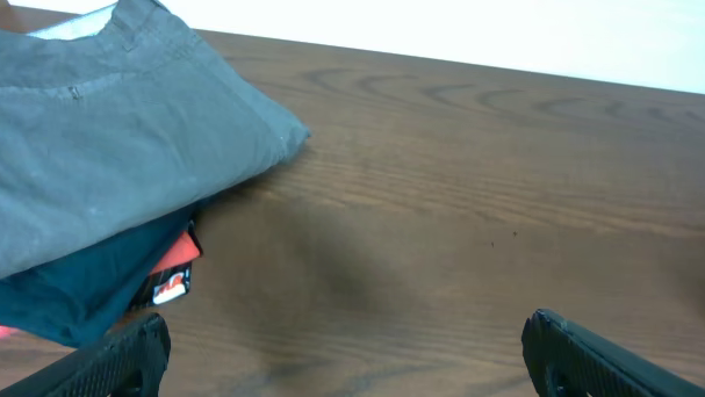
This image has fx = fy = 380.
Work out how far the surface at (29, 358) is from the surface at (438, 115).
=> 567 mm
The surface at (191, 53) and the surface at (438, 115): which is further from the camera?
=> the surface at (438, 115)
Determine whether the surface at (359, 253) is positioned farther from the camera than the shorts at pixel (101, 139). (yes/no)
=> yes
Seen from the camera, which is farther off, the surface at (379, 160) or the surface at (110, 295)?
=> the surface at (379, 160)
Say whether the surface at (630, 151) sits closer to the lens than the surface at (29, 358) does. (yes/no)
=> no
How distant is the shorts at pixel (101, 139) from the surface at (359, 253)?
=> 272 mm
